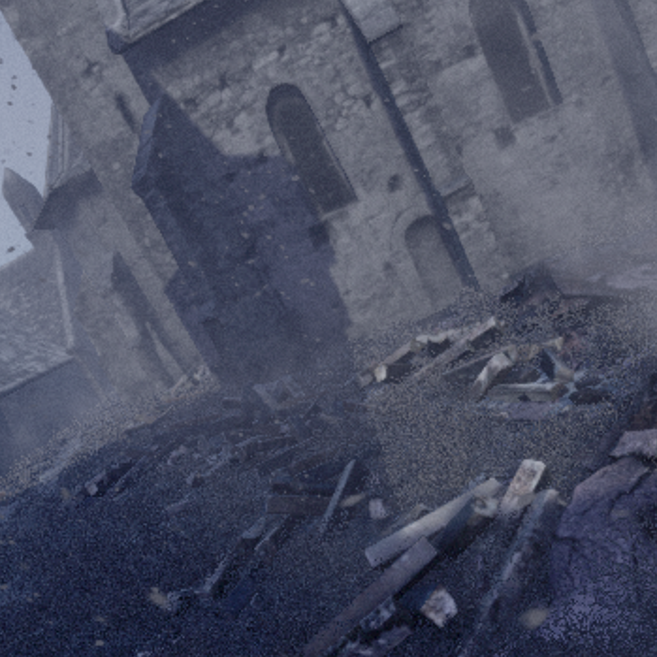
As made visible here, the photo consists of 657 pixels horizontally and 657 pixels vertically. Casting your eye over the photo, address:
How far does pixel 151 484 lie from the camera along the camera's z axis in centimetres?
1039

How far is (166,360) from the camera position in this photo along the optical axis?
1977 cm

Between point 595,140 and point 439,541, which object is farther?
point 595,140

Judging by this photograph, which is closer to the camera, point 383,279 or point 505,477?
point 505,477

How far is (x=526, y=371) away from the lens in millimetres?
6768

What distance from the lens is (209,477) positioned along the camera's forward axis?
8506 mm

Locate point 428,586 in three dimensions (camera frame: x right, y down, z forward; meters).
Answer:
(0.61, 1.57, 3.43)

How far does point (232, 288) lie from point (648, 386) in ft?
31.5

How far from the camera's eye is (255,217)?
42.9ft

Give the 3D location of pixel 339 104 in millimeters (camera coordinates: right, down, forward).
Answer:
(266, -4295, 12680)

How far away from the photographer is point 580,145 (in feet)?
41.4

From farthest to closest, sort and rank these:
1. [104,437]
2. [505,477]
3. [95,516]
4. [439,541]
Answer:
[104,437] > [95,516] > [505,477] > [439,541]

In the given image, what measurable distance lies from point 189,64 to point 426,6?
4.66m

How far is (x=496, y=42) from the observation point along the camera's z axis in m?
12.8

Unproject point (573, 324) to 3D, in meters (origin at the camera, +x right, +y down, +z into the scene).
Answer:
(2.89, -0.01, 7.05)

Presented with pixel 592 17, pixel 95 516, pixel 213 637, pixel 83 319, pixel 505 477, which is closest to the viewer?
pixel 213 637

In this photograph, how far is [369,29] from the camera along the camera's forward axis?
1145 centimetres

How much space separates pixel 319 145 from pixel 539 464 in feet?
33.7

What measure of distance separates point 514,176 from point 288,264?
499 cm

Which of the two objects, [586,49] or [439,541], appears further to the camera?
[586,49]

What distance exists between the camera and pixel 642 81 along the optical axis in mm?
11753

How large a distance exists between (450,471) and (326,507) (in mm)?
1429

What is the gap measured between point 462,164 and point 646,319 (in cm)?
591
